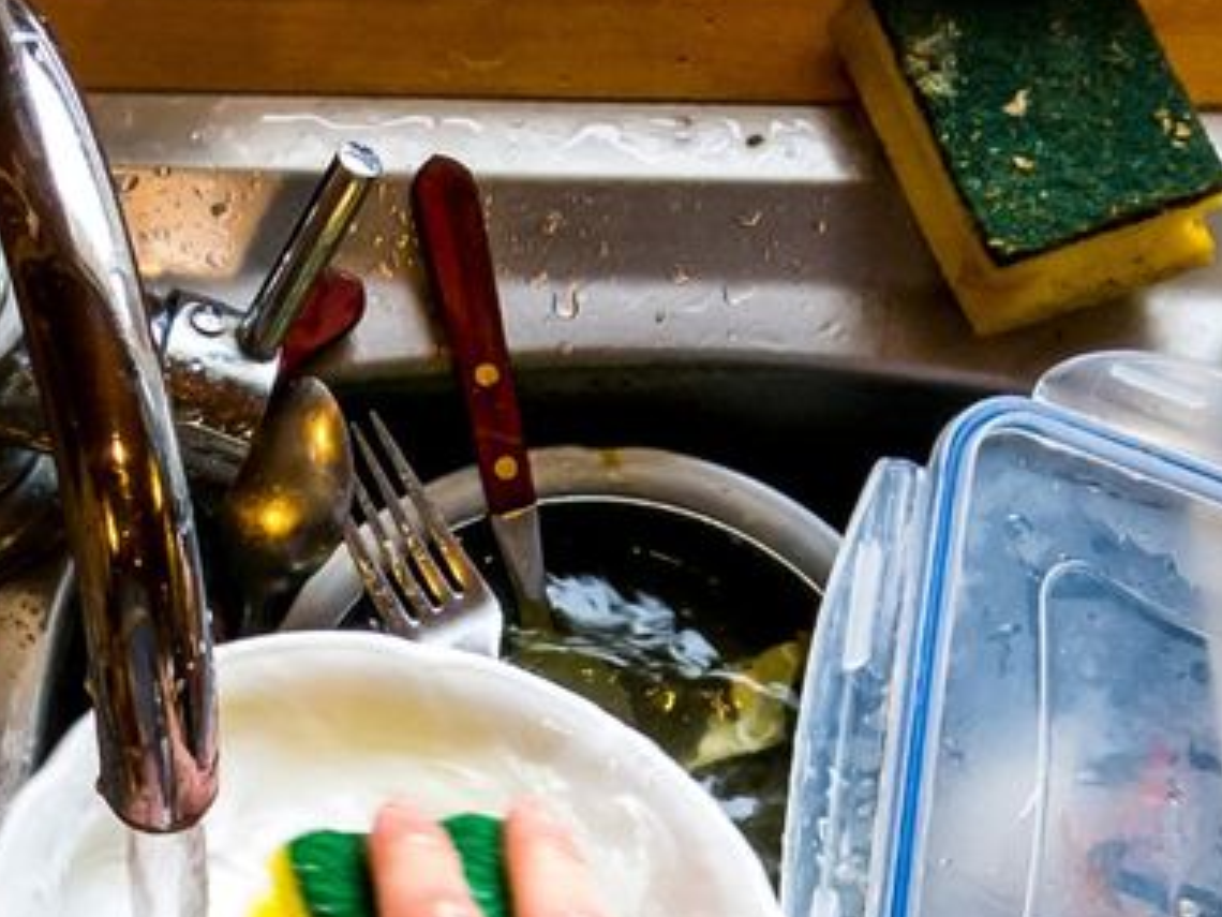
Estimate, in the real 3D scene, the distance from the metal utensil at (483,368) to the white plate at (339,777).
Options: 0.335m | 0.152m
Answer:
0.152m
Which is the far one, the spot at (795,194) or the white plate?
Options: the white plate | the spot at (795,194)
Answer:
the spot at (795,194)
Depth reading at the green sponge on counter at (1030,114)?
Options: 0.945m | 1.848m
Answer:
0.945m
